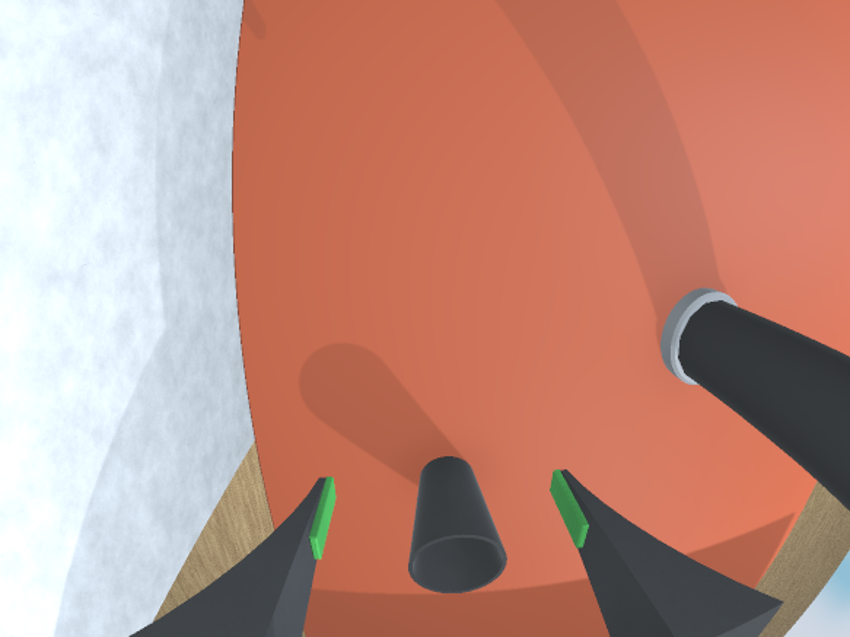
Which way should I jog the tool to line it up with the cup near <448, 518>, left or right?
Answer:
right
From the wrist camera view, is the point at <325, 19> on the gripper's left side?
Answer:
yes
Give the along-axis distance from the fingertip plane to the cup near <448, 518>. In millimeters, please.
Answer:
~110 millimeters
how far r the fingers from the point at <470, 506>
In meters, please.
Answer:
~0.175 meters
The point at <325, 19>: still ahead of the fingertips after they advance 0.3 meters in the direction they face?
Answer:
no
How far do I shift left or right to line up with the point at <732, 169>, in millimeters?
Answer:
right 284 millimeters
